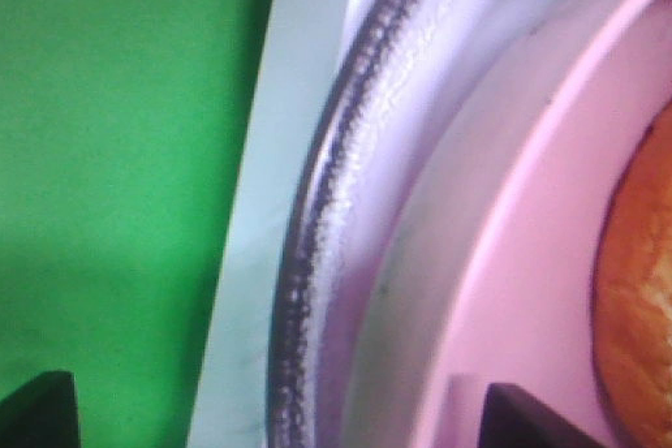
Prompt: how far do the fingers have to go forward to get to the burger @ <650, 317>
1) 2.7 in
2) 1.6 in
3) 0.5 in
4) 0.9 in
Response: 4

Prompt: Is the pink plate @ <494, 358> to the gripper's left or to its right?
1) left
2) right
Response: 2

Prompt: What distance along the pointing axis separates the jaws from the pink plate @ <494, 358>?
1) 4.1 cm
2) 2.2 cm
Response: 2

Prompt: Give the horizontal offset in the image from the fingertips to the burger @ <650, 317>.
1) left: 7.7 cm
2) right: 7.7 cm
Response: 2

